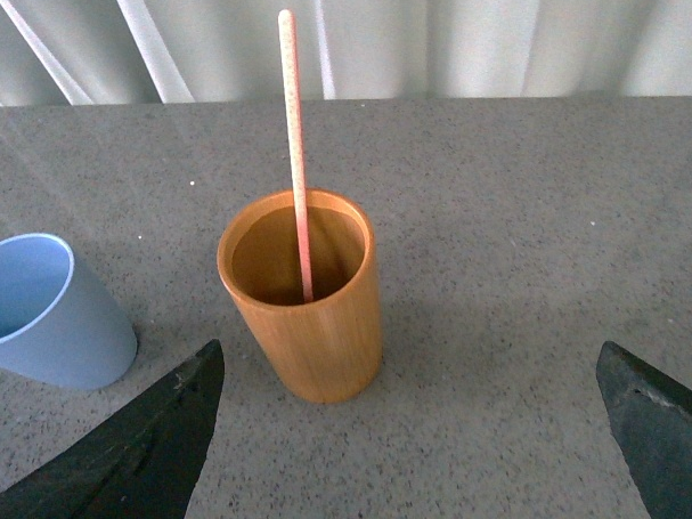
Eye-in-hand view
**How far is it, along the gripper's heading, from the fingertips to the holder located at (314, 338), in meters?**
Roughly 0.101 meters

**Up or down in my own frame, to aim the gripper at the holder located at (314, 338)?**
Down

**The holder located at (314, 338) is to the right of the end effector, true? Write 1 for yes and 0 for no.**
0

